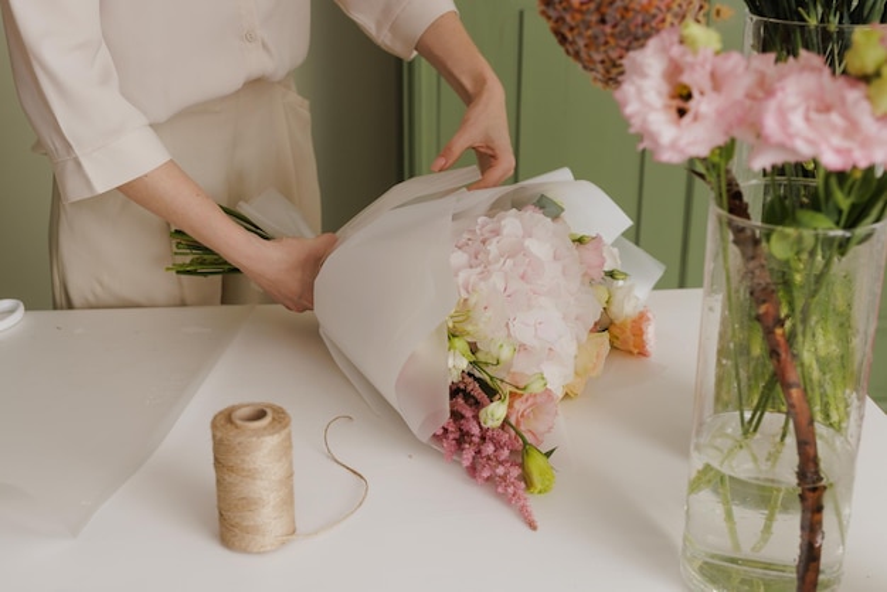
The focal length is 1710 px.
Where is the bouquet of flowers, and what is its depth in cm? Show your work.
Location: (472, 308)
Opposite edges: (174, 240), (651, 350)
Span in the image = √((651 - 174)² + (350 - 240)²) = 490 px
Physical span ≈ 45.1 cm
Distance from the camera = focal length × physical span / span in the image = 1710 × 45.1 / 490 = 157.4 cm
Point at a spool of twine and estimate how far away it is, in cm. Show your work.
Location: (261, 477)
Opposite edges: (251, 404), (269, 550)
Span in the image = √((269 - 251)² + (550 - 404)²) = 147 px
Physical span ≈ 12.1 cm
Distance from the camera = focal length × physical span / span in the image = 1710 × 12.1 / 147 = 140.8 cm
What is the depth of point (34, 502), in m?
1.496
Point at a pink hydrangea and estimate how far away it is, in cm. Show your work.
Location: (523, 295)
Opposite edges: (499, 213), (553, 390)
Span in the image = √((553 - 499)² + (390 - 213)²) = 185 px
Physical span ≈ 16.9 cm
Distance from the camera = focal length × physical span / span in the image = 1710 × 16.9 / 185 = 156.2 cm
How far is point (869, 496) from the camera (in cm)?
151.7
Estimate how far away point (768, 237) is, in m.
1.271
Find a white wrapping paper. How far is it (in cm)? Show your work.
Location: (420, 285)
Opposite edges: (329, 347), (590, 183)
Span in the image = √((590 - 329)² + (347 - 183)²) = 308 px
Physical span ≈ 29.0 cm
Distance from the camera = focal length × physical span / span in the image = 1710 × 29.0 / 308 = 161.0 cm
